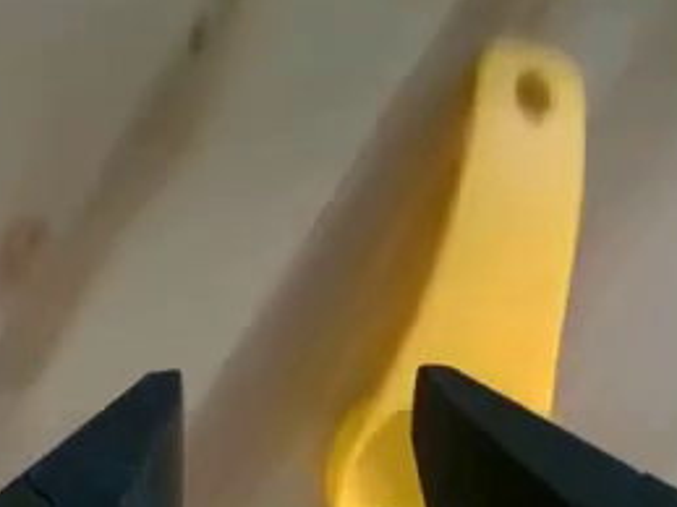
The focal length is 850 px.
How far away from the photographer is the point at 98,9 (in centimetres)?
16.4

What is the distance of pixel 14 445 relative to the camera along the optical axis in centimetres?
18.0

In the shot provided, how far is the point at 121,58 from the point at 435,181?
78 mm

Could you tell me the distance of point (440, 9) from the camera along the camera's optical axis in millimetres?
195

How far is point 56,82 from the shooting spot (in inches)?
6.48

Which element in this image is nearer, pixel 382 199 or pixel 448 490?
pixel 448 490

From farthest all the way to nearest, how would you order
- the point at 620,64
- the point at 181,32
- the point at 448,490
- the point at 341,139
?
the point at 620,64 > the point at 341,139 > the point at 181,32 > the point at 448,490

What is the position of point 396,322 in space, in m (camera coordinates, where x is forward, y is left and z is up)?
(0.198, -0.012, -0.016)

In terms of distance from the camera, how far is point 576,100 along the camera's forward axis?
0.208m

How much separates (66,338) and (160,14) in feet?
0.236

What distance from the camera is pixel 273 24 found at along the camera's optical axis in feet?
0.591

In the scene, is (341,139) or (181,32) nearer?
(181,32)

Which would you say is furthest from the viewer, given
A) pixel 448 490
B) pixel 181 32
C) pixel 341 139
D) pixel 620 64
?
pixel 620 64

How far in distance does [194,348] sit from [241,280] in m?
0.019

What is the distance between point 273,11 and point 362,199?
1.87 inches

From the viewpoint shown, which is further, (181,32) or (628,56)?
(628,56)

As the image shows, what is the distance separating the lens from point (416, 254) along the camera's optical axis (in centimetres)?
20.1

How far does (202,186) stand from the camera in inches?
7.19

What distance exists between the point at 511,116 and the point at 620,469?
0.433 feet

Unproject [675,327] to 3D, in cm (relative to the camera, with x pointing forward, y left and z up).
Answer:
(25.0, -9.2, -2.1)

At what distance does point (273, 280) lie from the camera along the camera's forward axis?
0.641ft

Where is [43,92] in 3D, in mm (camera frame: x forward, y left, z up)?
(164, 59, 32)

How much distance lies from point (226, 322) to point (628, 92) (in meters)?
0.116
